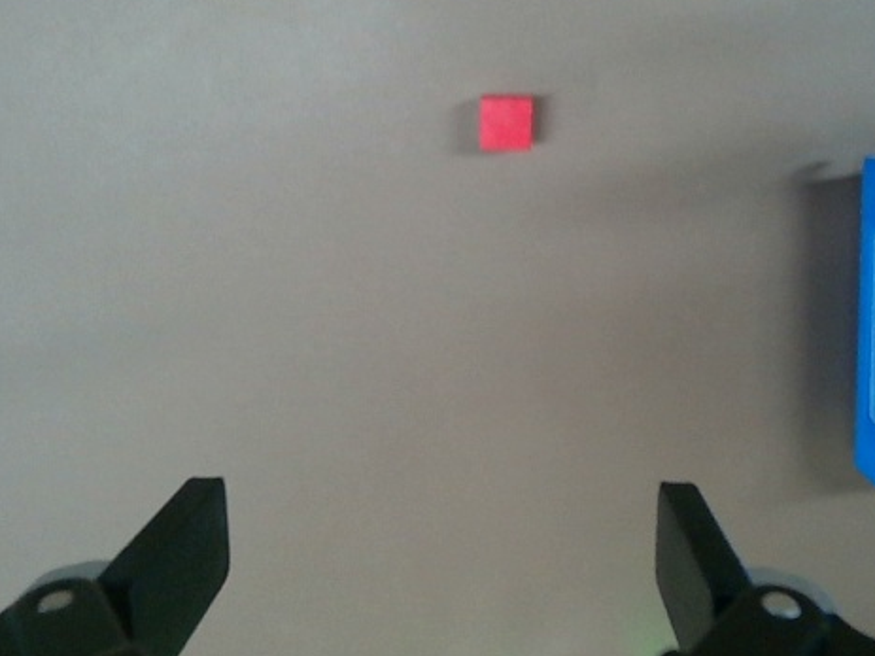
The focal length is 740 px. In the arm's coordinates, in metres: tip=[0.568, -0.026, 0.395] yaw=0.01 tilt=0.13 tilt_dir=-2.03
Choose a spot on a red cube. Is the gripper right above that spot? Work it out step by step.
Red cube: pixel (505, 125)
Going straight down, the gripper lands at: (501, 233)
Gap right in the picture ≈ 0.005 m
Gap up in the picture ≈ 0.077 m
Picture right, in the arm's axes = (cos(yaw), sin(yaw)) = (cos(0.01), sin(0.01)) = (1.000, 0.010)
Picture up, in the arm's axes = (-sin(yaw), cos(yaw)) = (-0.010, 1.000)
Move = gap right · picture right + gap up · picture up = 0.005 · (1.000, 0.010) + 0.077 · (-0.010, 1.000) = (0.004, 0.077) m
Goal = tip + move = (0.568, -0.026) + (0.004, 0.077) = (0.572, 0.051) m
Distance to move = √(0.004² + 0.077²) = 0.077 m
Lined up (within 0.02 m)? 0.077 ≥ 0.02, so no
